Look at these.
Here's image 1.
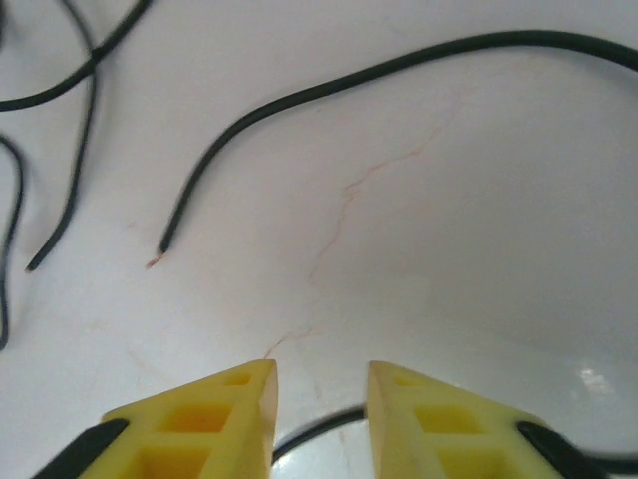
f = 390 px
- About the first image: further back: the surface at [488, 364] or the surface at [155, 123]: The surface at [155, 123]
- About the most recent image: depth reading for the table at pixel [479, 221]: 10 centimetres
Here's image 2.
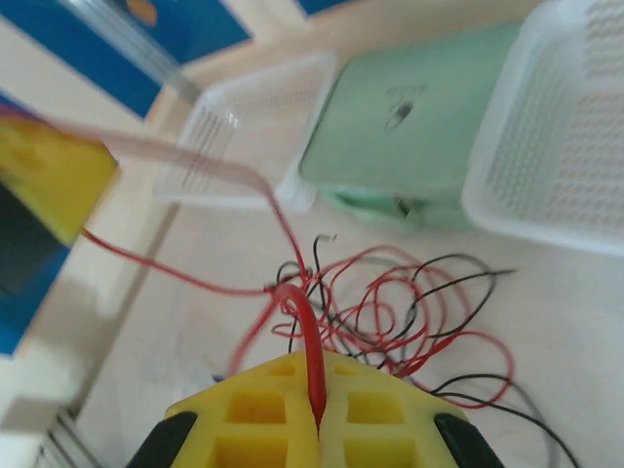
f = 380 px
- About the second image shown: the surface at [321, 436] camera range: 6 centimetres
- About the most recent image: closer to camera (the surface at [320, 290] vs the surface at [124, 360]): The surface at [320, 290]
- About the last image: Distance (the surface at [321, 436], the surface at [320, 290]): 46 centimetres
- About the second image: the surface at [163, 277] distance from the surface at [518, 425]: 64 centimetres
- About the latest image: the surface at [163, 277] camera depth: 75 centimetres
